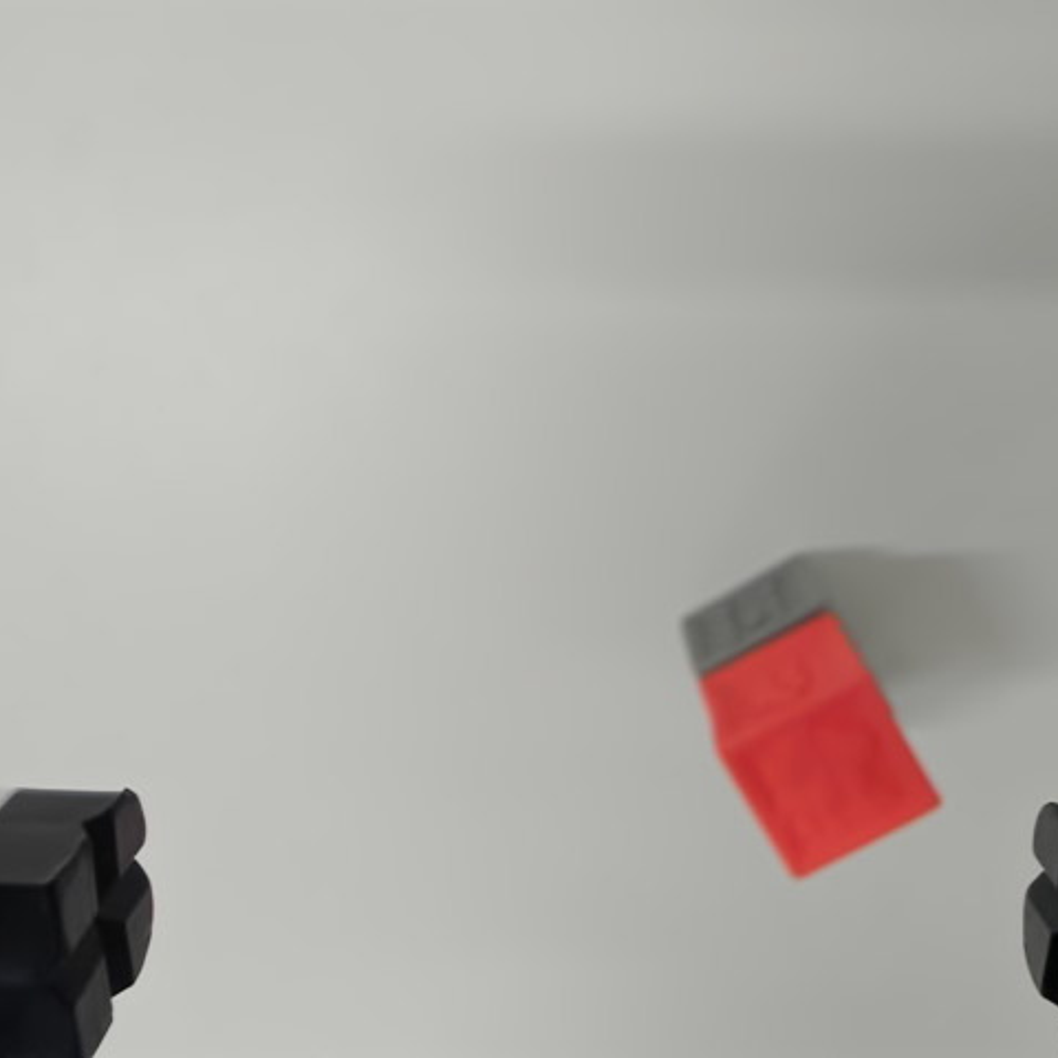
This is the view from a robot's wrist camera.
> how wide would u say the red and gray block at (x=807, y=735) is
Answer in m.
0.054
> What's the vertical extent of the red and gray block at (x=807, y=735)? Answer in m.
0.109
